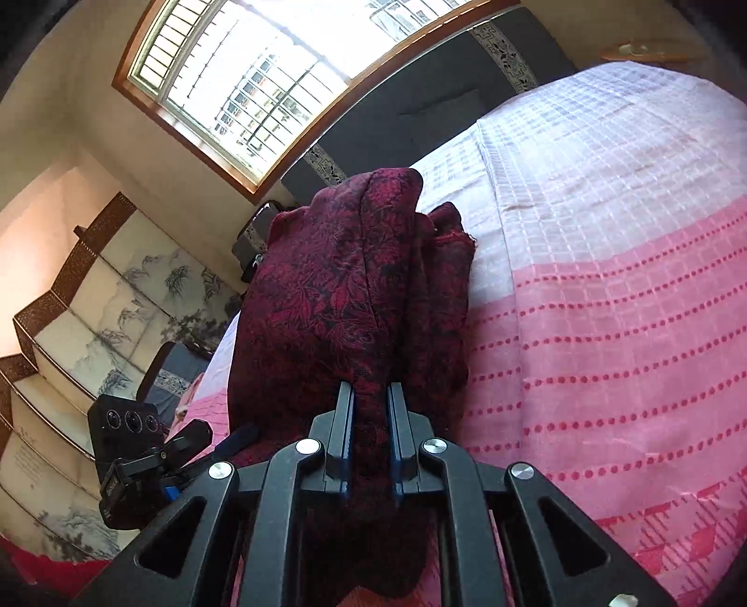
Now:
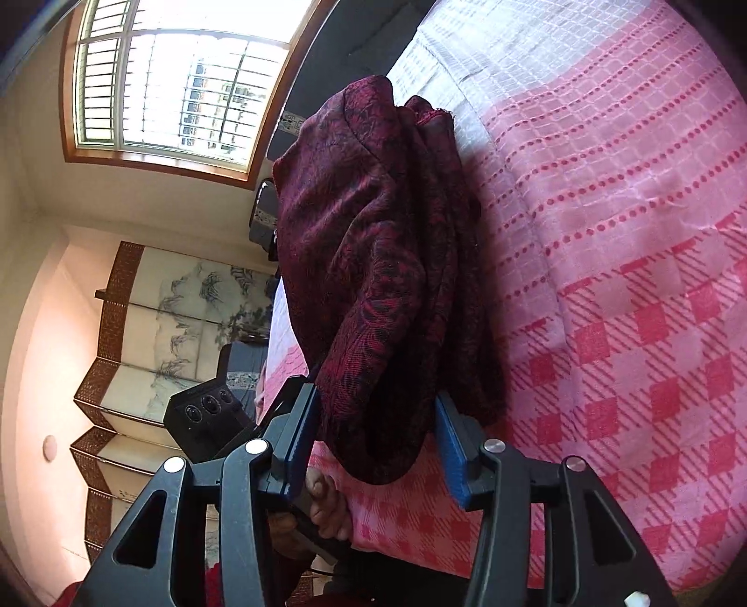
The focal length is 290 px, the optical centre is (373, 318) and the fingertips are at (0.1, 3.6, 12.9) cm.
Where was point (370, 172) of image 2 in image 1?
[353, 292]
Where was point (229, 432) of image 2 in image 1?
[136, 448]
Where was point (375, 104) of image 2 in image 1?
[394, 208]
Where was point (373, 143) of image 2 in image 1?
[373, 265]
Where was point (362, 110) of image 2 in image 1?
[379, 209]
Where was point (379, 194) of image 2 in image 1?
[352, 325]
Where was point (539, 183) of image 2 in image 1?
[546, 398]
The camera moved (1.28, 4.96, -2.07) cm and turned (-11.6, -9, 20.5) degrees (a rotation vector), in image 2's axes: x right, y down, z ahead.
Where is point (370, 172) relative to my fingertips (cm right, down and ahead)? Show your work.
Same point in image 1: (353, 292)
Lens distortion: too large to triangulate
Depth ≈ 14.3 cm
Right of the camera ≈ -0.1 cm
Down from the camera ≈ -7.9 cm
Offset = (right, down, depth) - fingertips = (-0.1, -7.9, 14.3) - (0.1, 3.6, 12.9) = (-0.2, -11.5, 1.4) cm
If I closed now, would that point be between the fingertips? no
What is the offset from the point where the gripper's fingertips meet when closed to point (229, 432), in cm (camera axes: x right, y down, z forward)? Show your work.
Same point in image 1: (136, 448)
Lens distortion: too large to triangulate
Depth ≈ 22.0 cm
Right of the camera ≈ -12.8 cm
Down from the camera ≈ 10.1 cm
Offset = (right, down, depth) - fingertips = (-12.8, 10.1, 22.0) - (0.1, 3.6, 12.9) = (-12.9, 6.5, 9.1) cm
If I closed now, would that point be between the fingertips? no
